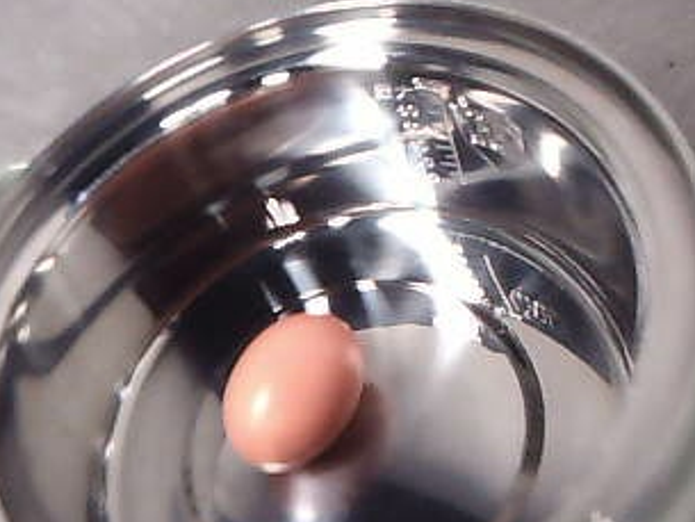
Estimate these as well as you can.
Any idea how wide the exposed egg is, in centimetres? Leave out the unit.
4.4

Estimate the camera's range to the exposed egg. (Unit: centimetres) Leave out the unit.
33.5

